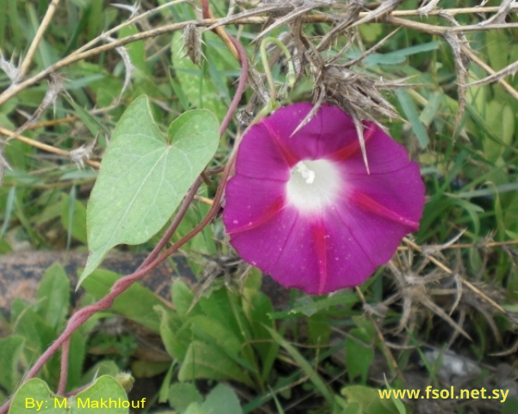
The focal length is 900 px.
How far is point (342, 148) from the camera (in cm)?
25.6
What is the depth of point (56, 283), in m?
0.338
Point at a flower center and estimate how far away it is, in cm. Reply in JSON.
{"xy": [314, 185], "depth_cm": 27.4}
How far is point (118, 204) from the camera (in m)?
0.240
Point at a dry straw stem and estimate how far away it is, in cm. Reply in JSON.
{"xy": [462, 279], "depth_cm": 30.2}
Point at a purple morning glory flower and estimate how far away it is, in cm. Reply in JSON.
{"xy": [320, 199], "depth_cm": 27.0}
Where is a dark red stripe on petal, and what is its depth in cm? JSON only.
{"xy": [321, 253], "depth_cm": 26.0}
